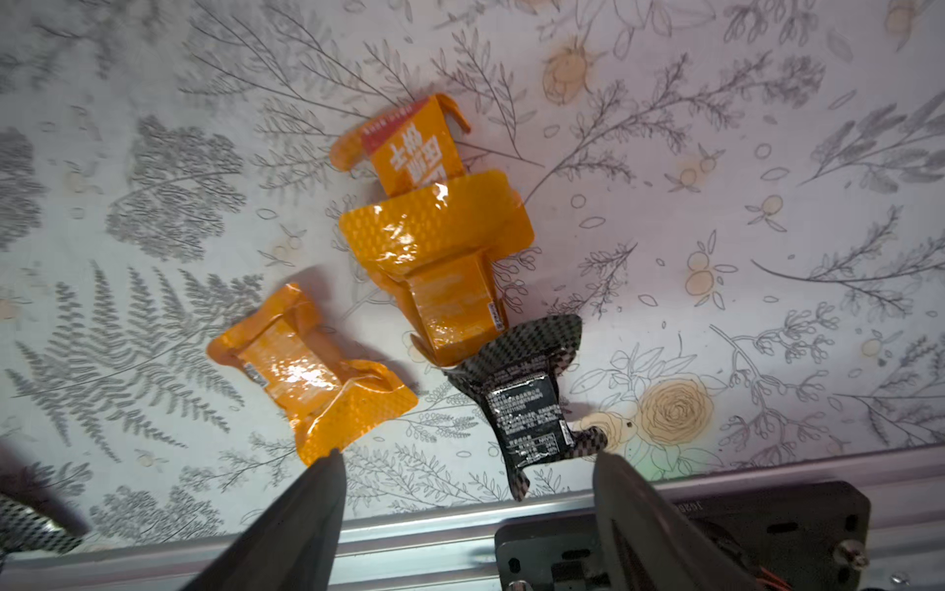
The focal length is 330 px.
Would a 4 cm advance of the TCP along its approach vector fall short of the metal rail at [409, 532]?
Yep

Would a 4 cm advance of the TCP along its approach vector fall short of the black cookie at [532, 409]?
Yep

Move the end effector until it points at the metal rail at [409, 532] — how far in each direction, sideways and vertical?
3.5 cm to the left, 12.5 cm down

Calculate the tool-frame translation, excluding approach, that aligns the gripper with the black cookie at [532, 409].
3.2 cm to the right, 3.3 cm down

